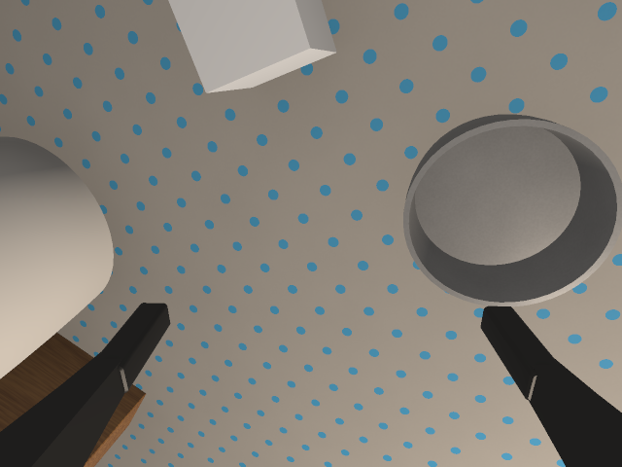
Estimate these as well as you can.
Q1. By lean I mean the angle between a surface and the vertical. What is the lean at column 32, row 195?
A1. ~6 degrees

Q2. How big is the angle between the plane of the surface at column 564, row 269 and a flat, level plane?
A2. ~88 degrees

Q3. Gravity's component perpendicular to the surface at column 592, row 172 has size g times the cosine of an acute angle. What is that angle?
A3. ~87 degrees

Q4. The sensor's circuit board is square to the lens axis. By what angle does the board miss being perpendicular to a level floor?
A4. ~62 degrees

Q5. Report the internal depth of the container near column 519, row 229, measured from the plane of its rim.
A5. ~24 millimetres

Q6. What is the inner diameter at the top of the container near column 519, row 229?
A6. ~57 millimetres

